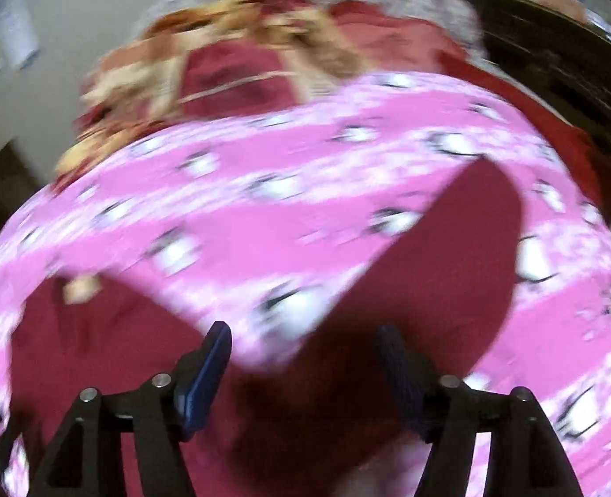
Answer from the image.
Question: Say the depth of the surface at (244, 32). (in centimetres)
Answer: 48.4 cm.

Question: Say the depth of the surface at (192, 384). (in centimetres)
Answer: 7.3 cm.

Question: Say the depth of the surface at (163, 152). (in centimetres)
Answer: 32.2 cm.

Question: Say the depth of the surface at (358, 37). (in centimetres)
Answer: 52.3 cm.

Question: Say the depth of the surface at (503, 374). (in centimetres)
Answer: 13.9 cm.

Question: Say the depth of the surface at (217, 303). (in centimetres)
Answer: 18.8 cm.

